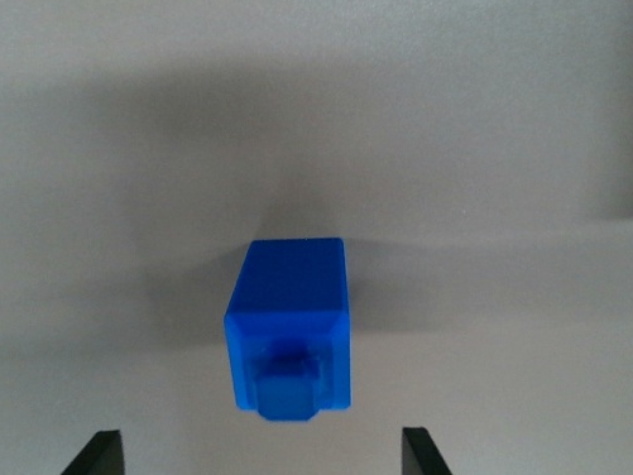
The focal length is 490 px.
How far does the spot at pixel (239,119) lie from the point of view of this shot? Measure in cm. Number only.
21.4

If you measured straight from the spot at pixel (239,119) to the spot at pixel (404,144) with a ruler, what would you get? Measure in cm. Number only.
7.3

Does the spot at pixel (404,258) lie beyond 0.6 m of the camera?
No.

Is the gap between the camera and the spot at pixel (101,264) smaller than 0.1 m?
No.

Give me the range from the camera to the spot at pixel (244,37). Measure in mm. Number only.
201

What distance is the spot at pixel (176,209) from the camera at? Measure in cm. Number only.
23.0

